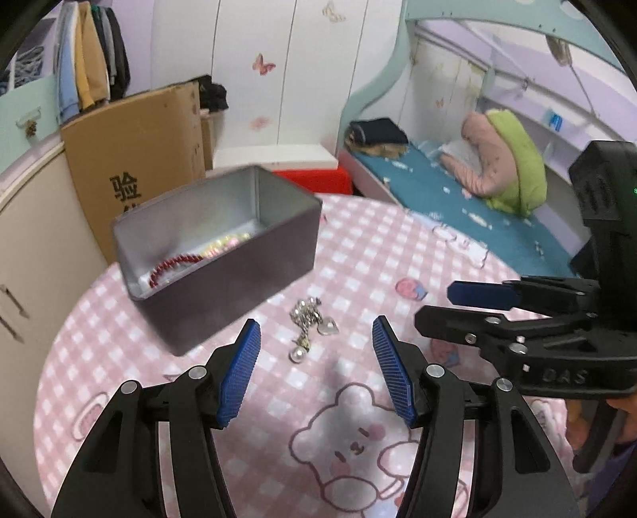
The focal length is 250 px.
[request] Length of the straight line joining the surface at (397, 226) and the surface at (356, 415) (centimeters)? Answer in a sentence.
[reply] The real-world distance between the surface at (397, 226) and the surface at (356, 415) is approximately 22.0 centimeters.
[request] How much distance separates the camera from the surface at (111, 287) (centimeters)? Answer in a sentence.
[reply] The estimated depth of the surface at (111, 287) from the camera is 17.6 centimeters.
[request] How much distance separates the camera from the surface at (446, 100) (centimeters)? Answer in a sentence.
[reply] The image puts the surface at (446, 100) at a depth of 131.1 centimeters.
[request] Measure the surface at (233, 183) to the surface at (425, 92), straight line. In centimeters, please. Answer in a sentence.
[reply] The surface at (233, 183) and the surface at (425, 92) are 174.3 centimeters apart.
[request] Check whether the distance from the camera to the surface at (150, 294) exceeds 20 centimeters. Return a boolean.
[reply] False
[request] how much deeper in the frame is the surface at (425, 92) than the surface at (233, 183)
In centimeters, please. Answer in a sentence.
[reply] Taking the surface at (233, 183) as the reference, the surface at (425, 92) is farther away by 104.7 centimeters.
